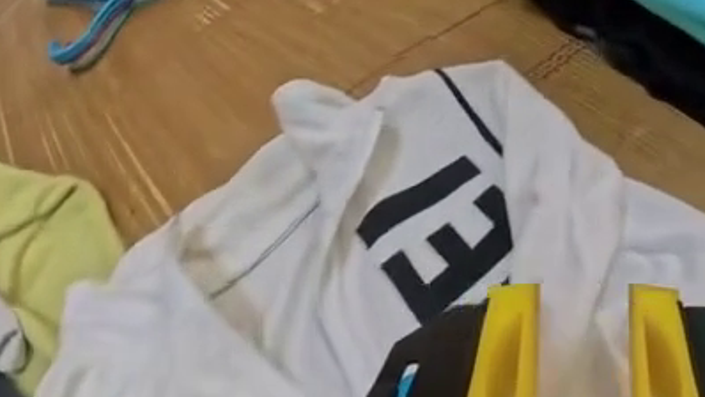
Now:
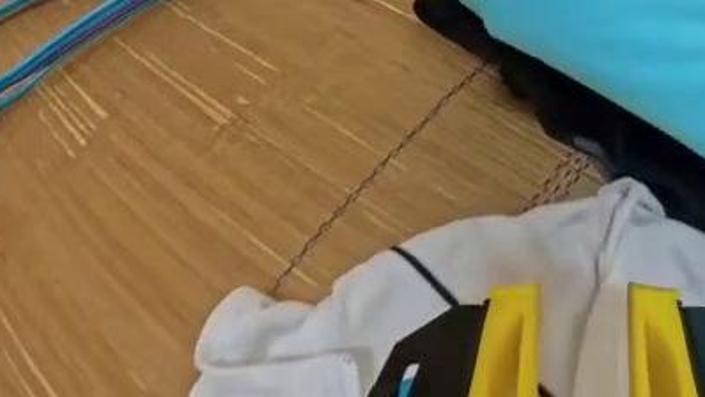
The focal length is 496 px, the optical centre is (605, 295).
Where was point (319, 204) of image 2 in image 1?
[382, 57]
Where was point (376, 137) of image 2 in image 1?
[431, 23]
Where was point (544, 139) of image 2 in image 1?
[555, 31]
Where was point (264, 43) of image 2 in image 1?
out of view
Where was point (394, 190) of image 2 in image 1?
[438, 52]
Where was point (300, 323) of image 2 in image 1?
[351, 100]
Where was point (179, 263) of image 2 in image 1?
[270, 86]
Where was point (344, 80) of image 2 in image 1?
out of view
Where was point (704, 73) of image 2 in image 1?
out of view
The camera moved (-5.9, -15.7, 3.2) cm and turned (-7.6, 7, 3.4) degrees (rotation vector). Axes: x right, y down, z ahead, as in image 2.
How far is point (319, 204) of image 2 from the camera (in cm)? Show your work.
Same point in image 1: (382, 57)
Lens distortion: too large to triangulate
Estimated depth ≈ 24.6 cm
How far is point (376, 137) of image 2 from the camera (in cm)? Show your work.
Same point in image 1: (431, 23)
Lens distortion: too large to triangulate
Estimated depth ≈ 26.6 cm
